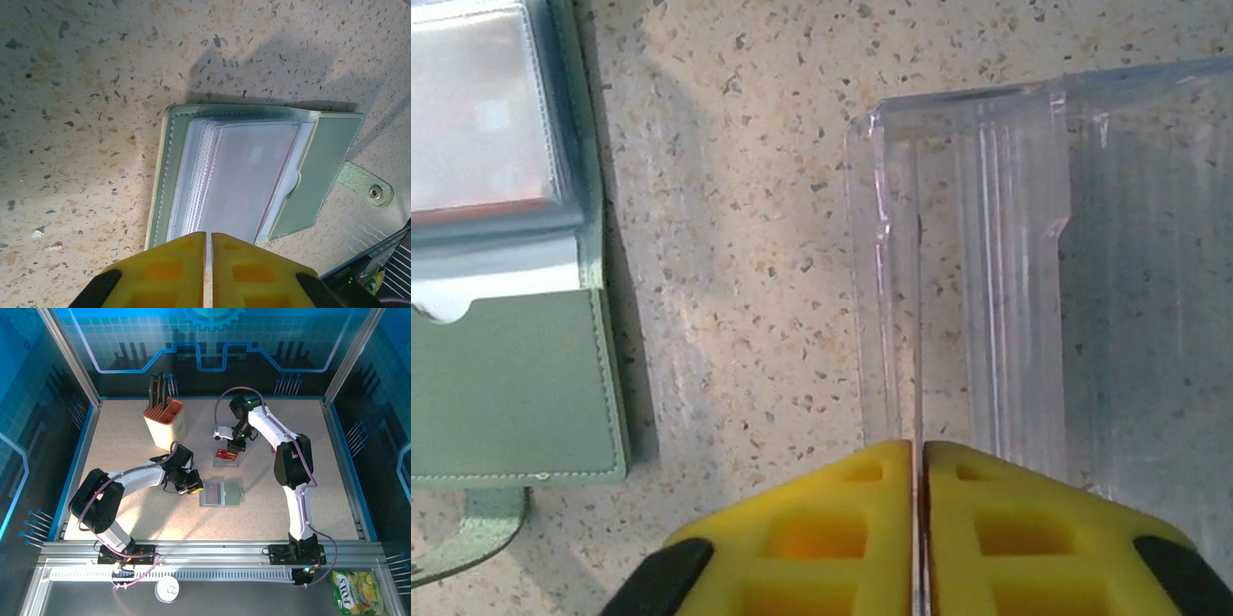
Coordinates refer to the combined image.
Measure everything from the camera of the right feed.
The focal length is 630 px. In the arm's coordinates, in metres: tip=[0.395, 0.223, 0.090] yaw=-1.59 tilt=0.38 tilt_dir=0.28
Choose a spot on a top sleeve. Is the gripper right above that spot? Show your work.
Top sleeve: pixel (478, 121)
Spot straight below the gripper: (952, 341)
Gap right in the picture ≈ -0.129 m
Gap up in the picture ≈ 0.062 m
Picture right, in the arm's axes = (cos(yaw), sin(yaw)) = (cos(-1.59), sin(-1.59)) = (-0.019, -1.000)
Picture up, in the arm's axes = (-sin(yaw), cos(yaw)) = (1.000, -0.019)
Move = gap right × picture right + gap up × picture up = -0.129 × (-0.019, -1.000) + 0.062 × (1.000, -0.019) = (0.064, 0.128) m
Goal = tip + move = (0.395, 0.223) + (0.064, 0.128) = (0.459, 0.351) m
Length of the move = √(0.064² + 0.128²) = 0.143 m
Lined up (within 0.02 m)? 0.143 ≥ 0.02, so no
